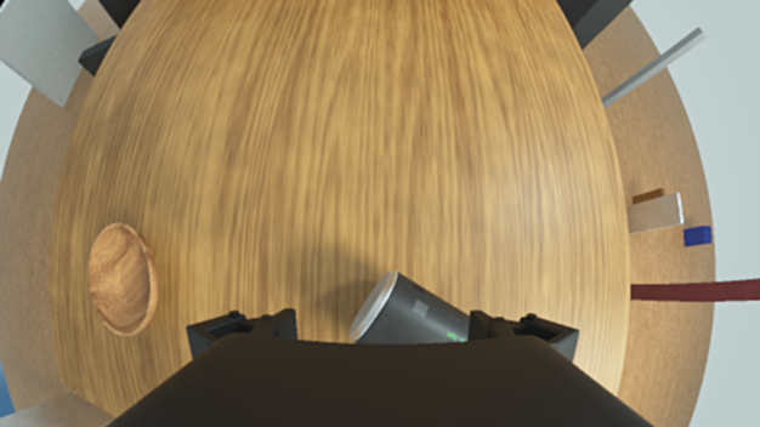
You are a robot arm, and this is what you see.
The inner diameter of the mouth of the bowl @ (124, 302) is 10.9 cm.
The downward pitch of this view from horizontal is 78 degrees.
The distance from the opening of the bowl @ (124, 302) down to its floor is 3.1 cm.
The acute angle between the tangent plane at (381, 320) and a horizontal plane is 6 degrees.
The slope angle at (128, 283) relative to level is 0 degrees.
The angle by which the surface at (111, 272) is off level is 34 degrees.
